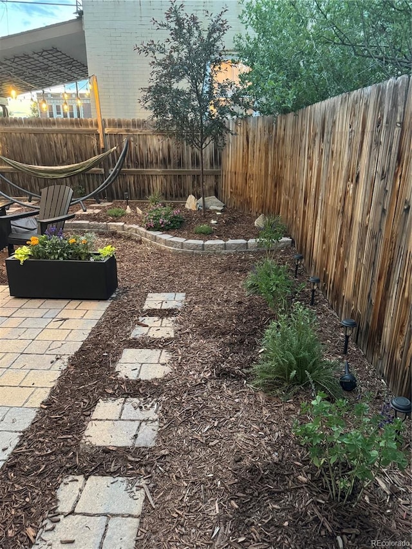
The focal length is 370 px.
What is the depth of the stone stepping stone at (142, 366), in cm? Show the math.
Edges: (115, 366), (170, 368)
Actual size ≈ 37.5 cm
Size in the image = sqrt((170 - 115)^2 + (368 - 366)^2) = 55 px
Distance = focal length * actual size / size in the image = 370 * 37.5 / 55 = 252.3 cm
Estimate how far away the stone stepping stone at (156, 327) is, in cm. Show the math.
Edges: (134, 327), (176, 327)
Actual size ≈ 34.5 cm
Size in the image = 176 - 134 = 42 px
Distance = focal length * actual size / size in the image = 370 * 34.5 / 42 = 303.9 cm
